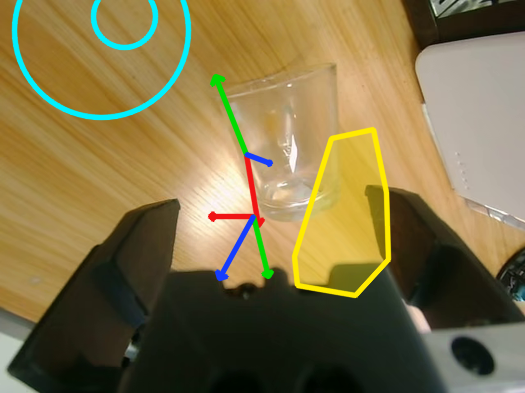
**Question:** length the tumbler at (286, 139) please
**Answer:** Roughly 12.8 centimeters at its longest.

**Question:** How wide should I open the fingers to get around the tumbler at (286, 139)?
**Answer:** It's about 8.7 centimeters across.

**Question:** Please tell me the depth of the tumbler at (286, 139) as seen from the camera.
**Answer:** It's about 20.1 centimeters away.

